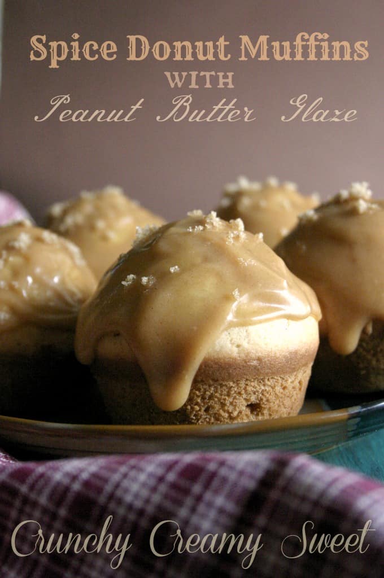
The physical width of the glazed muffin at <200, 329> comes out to 70 mm.
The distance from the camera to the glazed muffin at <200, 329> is 284 mm.
